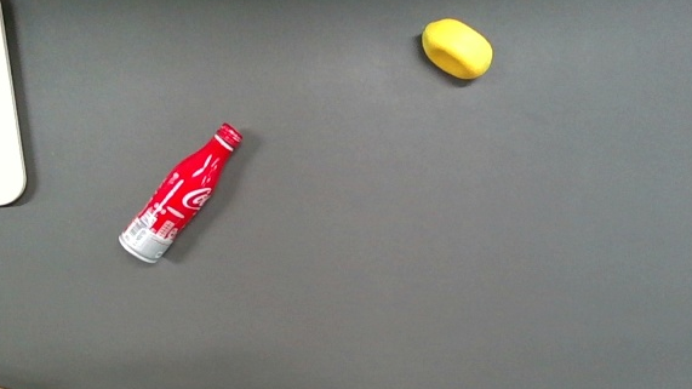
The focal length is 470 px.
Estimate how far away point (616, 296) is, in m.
0.598
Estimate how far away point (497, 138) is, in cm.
57.6
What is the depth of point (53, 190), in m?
0.579
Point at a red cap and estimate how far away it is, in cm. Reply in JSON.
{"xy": [228, 133], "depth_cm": 53.7}
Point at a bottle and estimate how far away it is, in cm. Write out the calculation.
Location: (188, 186)
Edges: (134, 254), (234, 129)
Span in the image = √((234 − 134)² + (254 − 129)²) = 160 px
Physical span ≈ 18.7 cm
Depth = focal length × physical span ÷ span in the image = 470 × 18.7 ÷ 160 = 54.9 cm
